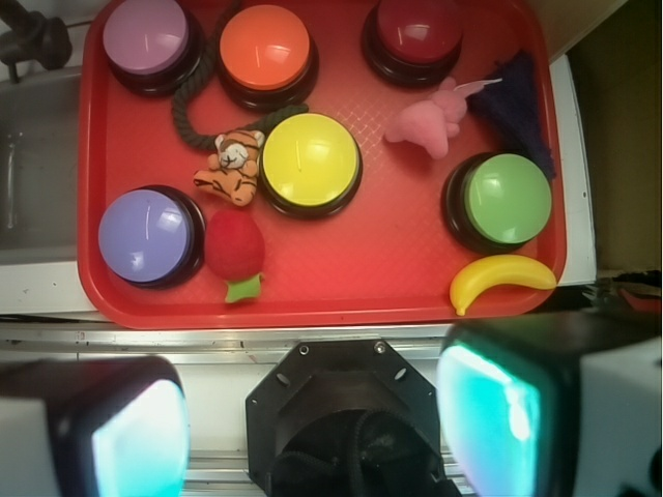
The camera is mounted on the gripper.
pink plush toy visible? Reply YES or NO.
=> YES.
